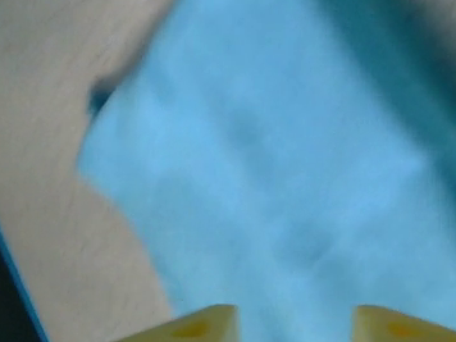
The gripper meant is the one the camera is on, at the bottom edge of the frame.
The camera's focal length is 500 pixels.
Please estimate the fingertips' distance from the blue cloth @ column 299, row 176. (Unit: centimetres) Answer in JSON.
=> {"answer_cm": 9.0}
